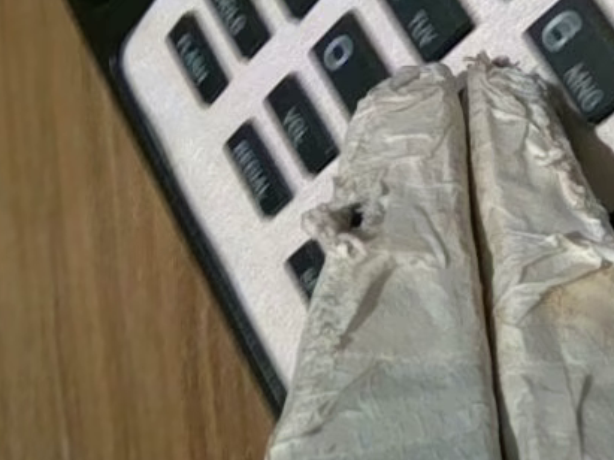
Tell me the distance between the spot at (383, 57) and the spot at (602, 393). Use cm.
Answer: 7.7
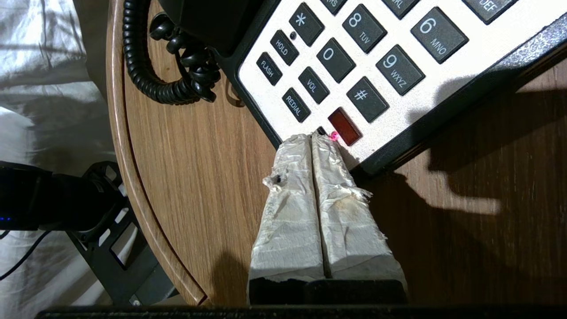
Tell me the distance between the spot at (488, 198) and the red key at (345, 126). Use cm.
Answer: 7.2
